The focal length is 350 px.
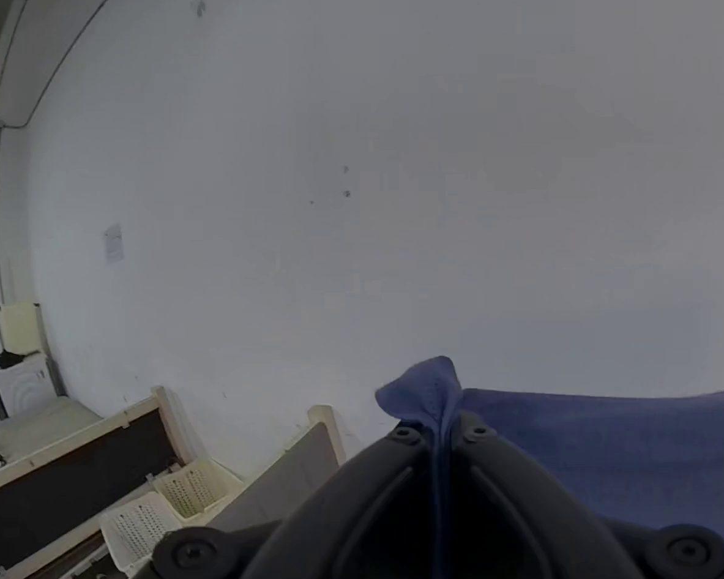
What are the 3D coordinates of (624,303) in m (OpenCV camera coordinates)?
(0.532, 0.036, 0.572)

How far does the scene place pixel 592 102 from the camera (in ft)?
1.72

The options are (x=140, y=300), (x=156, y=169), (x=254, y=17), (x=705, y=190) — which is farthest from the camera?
(x=140, y=300)

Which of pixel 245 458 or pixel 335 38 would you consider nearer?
pixel 335 38

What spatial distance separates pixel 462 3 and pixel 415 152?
388mm

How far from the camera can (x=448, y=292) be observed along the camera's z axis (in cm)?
73.9

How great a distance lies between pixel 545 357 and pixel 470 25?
2.514 ft

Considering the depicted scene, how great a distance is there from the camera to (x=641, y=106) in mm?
475

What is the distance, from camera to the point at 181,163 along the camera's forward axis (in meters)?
1.06

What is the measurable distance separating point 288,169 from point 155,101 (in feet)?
2.62

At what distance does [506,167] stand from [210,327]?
3.284 feet

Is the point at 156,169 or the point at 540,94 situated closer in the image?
the point at 540,94

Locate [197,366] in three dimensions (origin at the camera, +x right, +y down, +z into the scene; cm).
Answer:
(-60.9, 28.1, 119.1)

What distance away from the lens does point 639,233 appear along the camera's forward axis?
0.53m

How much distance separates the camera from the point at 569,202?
0.59 m

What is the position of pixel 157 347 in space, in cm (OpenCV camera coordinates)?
(-86.0, 24.4, 130.7)

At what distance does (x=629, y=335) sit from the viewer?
0.58 m

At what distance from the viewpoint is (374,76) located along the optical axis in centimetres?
71.9

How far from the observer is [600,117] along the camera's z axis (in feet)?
1.72

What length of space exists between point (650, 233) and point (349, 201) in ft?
2.21

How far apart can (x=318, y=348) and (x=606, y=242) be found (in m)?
0.74

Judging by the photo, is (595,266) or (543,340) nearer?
(595,266)

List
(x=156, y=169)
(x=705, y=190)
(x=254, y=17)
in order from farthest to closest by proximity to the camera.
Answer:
(x=156, y=169)
(x=254, y=17)
(x=705, y=190)
